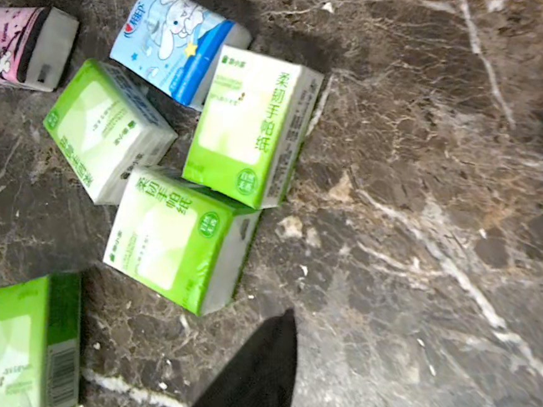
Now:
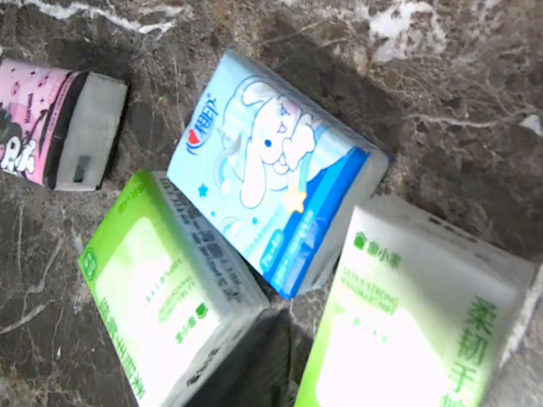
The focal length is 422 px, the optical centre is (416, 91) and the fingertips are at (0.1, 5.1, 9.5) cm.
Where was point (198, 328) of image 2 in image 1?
[129, 134]
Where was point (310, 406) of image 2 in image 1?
[196, 148]
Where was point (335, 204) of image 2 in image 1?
[214, 48]
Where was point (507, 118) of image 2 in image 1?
[315, 6]
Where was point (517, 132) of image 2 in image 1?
[320, 12]
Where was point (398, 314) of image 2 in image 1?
[242, 89]
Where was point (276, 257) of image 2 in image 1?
[179, 82]
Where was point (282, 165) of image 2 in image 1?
[183, 33]
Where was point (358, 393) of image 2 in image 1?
[221, 132]
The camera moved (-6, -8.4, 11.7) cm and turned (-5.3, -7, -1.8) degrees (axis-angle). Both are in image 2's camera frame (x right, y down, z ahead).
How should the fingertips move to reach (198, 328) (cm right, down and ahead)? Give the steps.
Match in image 1: (129, 134)
Lens distortion: small
Corrected for the turn = (129, 134) rotated by (5.3, 7, 1.8) degrees = (199, 86)
Disparity in y = 86 - 328 = -242 px
Pixels from centre = 86 - 91 = -5 px
Depth = (focal length * move down - pixels from centre * move ahead) / disparity = (422 * (-8.4) - (-5) * 11.7) / (-242) = (-3544.8 - (-58.5)) / (-242) = -3486.3 / (-242) = 14.4 cm
Right of the camera ≈ -7.5 cm
Down from the camera ≈ 7.5 cm
Offset = (right, down, depth) - fingertips = (-7.5, 7.5, 14.4) - (0.1, 5.1, 9.5) = (-7.6, 2.4, 4.9) cm
Between the fingers? no
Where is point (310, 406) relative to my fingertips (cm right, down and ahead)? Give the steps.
Match in image 1: (196, 148)
Lens distortion: small
Corrected for the turn = (196, 148) rotated by (5.3, 7, 1.8) degrees = (258, 101)
Disparity in y = 101 - 406 = -305 px
Pixels from centre = 101 - 91 = 10 px
Depth = (focal length * move down - pixels from centre * move ahead) / disparity = (422 * (-8.4) - 10 * 11.7) / (-305) = (-3544.8 - 117) / (-305) = -3661.8 / (-305) = 12.0 cm
Right of the camera ≈ -3.0 cm
Down from the camera ≈ 8.4 cm
Offset = (right, down, depth) - fingertips = (-3.0, 8.4, 12.0) - (0.1, 5.1, 9.5) = (-3.1, 3.3, 2.5) cm
Between the fingers? no
